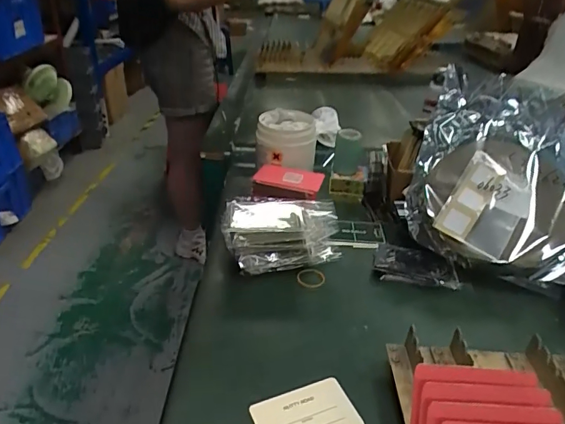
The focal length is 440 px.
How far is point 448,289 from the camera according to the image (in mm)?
519

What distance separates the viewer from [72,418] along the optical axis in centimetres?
114.0

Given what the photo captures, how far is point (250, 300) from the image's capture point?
1.648ft

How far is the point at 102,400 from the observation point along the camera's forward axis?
46.17 inches

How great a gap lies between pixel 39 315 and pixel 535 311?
1491mm

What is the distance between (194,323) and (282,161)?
0.961 ft

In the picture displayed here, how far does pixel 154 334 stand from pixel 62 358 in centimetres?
27.4

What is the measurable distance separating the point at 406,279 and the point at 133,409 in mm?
933

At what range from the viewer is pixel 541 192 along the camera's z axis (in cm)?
53.7

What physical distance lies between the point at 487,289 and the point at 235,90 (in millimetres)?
843

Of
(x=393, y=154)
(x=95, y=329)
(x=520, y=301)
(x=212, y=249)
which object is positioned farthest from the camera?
(x=95, y=329)

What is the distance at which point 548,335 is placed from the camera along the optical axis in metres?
0.482

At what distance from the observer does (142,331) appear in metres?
1.434

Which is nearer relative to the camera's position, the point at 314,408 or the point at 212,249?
the point at 314,408

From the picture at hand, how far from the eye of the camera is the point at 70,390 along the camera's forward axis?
3.949 feet

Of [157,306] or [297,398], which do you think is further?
[157,306]

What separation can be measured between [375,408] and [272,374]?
0.095 metres

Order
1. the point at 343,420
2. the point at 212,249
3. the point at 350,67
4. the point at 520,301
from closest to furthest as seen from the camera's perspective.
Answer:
1. the point at 343,420
2. the point at 520,301
3. the point at 212,249
4. the point at 350,67

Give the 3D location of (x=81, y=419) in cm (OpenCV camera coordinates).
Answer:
(-52.6, 54.2, 113.6)

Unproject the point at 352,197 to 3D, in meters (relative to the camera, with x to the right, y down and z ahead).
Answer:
(0.111, -0.023, 0.713)

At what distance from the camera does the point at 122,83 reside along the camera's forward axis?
8.480 ft

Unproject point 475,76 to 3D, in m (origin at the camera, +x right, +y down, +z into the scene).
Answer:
(0.269, -0.188, 0.629)

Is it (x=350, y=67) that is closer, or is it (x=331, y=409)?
(x=331, y=409)
